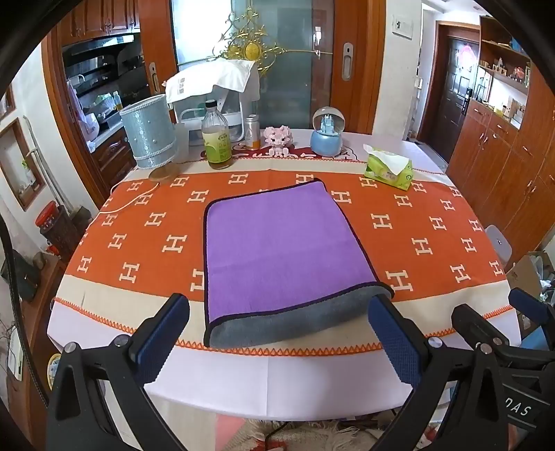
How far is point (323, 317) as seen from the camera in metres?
0.290

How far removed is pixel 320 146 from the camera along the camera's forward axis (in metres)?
0.601

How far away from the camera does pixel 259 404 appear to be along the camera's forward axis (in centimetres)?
22.1

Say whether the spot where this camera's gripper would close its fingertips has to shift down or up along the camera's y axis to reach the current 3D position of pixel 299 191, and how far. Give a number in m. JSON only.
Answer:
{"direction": "up", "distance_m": 0.136}

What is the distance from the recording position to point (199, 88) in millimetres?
517

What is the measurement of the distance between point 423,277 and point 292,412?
33.1 cm

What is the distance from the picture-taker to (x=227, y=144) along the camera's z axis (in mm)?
540

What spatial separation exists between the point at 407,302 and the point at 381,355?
109mm

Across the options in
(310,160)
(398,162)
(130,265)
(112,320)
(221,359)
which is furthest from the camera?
(310,160)

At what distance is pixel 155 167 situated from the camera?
487 mm

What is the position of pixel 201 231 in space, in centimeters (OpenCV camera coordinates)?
(-15.6, -0.7, 42.7)

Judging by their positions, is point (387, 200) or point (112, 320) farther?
point (387, 200)

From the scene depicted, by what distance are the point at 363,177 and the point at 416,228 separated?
0.208 metres

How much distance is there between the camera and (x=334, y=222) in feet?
1.394

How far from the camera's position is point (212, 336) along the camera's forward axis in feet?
0.853

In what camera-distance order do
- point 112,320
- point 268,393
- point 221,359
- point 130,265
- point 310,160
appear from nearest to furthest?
point 268,393
point 221,359
point 112,320
point 130,265
point 310,160

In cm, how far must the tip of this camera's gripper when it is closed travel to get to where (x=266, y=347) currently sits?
19.4

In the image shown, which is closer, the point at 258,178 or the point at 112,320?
the point at 112,320

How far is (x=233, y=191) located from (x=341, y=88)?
602mm

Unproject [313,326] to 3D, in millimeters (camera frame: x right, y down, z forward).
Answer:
(54, 132, 285)

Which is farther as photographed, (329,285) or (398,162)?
(398,162)

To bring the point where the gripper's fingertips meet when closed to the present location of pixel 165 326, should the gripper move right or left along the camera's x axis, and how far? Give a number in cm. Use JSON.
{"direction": "left", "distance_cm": 5.0}

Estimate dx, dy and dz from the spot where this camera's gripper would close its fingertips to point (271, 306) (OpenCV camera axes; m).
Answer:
(-0.006, 0.074, 0.184)

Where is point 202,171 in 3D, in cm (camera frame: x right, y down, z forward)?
(-21.6, -18.4, 57.9)

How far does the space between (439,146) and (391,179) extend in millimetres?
2990

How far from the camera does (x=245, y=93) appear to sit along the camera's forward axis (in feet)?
1.982

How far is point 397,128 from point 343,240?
0.709 m
